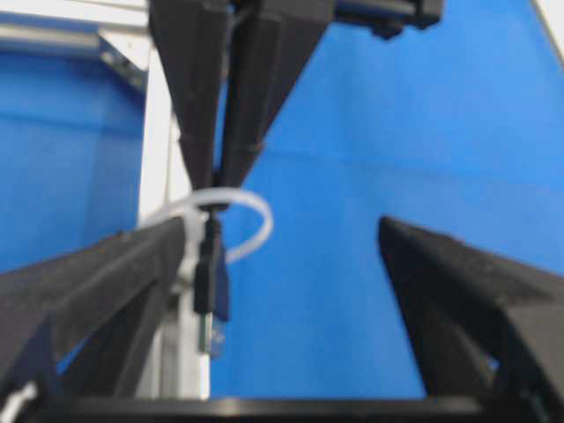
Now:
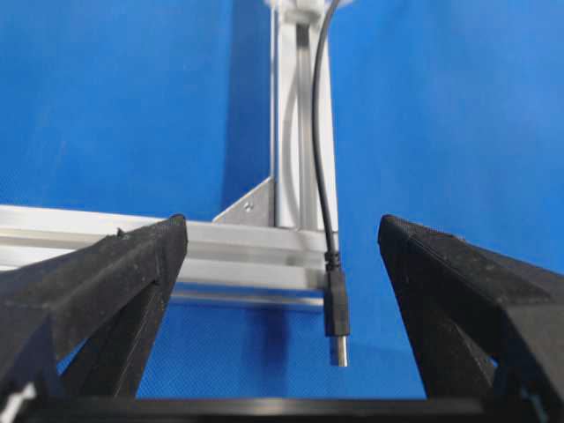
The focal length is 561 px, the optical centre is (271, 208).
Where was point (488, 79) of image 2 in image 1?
hidden
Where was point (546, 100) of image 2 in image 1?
hidden
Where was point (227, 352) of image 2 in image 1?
out of view
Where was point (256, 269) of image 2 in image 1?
out of view
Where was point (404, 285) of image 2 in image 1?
on the gripper
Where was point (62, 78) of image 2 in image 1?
out of view
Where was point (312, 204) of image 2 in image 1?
out of view
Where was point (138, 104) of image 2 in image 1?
out of view
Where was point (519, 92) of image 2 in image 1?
hidden
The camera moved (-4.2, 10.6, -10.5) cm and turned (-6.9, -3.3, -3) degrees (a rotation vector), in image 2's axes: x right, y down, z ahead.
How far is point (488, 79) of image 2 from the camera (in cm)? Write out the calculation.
In image 1: hidden, so can't triangulate
Estimated depth ≈ 38.7 cm
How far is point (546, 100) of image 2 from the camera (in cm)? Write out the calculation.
In image 1: hidden, so can't triangulate
Estimated depth ≈ 38.8 cm
